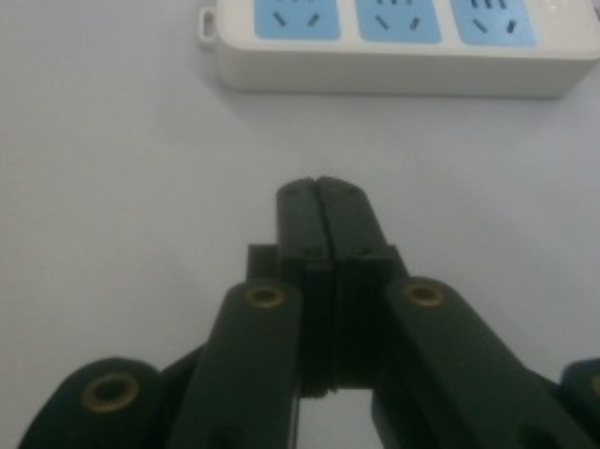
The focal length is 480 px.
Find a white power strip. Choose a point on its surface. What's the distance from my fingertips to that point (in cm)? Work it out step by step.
Where the fingertips would meet: pixel (311, 213), depth: about 11.2 cm
White power strip: pixel (350, 14), depth: about 20.0 cm
Ahead = object depth - fingertip depth = 20.0 - 11.2 = 8.8 cm
Right of the fingertips: about 2.3 cm
Down from the fingertips: about -7.8 cm
Distance = sqrt(ahead^2 + right^2 + down^2) = sqrt(8.8^2 + 2.3^2 + (-7.8)^2) = 12.0 cm
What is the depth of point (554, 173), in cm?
21.0
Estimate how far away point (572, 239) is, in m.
0.20
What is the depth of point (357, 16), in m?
0.20
